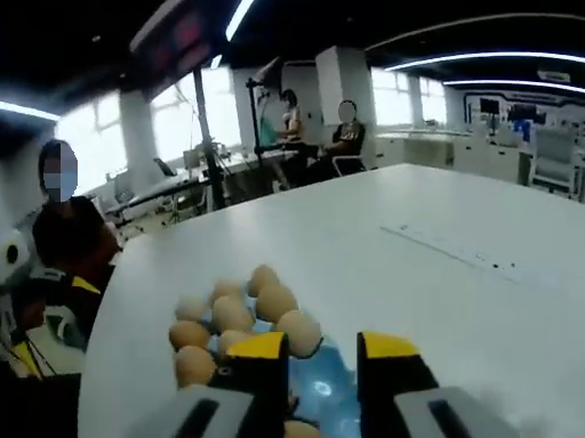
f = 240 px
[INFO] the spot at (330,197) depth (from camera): 70.2 cm
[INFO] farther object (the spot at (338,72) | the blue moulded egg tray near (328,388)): the spot at (338,72)
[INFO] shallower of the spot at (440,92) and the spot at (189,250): the spot at (189,250)
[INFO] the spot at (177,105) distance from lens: 386.4 cm
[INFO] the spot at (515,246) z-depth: 28.3 cm
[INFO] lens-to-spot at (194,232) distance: 61.3 cm
